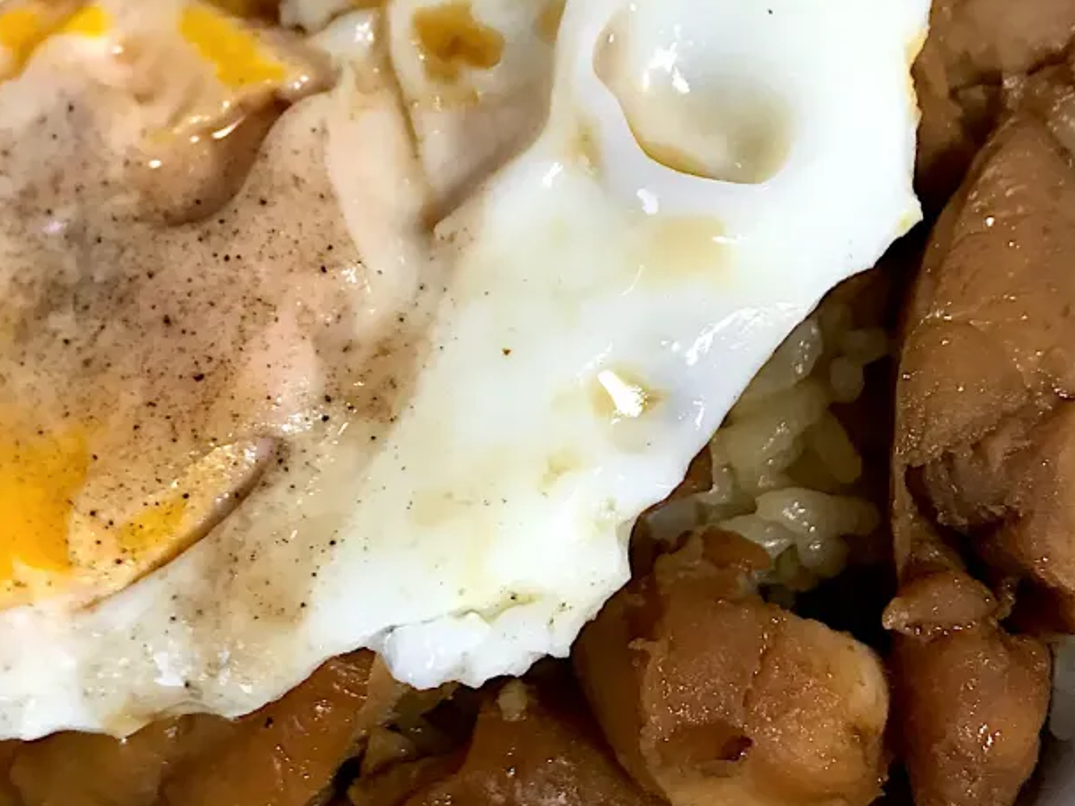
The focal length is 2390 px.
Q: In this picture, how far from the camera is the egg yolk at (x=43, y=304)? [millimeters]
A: Estimated at 166 millimeters.
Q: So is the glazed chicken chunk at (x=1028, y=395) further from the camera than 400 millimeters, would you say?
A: No
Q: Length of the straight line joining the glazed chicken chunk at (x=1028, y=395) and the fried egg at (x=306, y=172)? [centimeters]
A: roughly 5.3 centimeters
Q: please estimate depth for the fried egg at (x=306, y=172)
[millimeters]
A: 165 millimeters from the camera.
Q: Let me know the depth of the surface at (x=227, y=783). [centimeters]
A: Around 17.5 centimeters.
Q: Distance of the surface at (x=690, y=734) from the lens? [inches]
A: Somewhere near 6.7 inches.
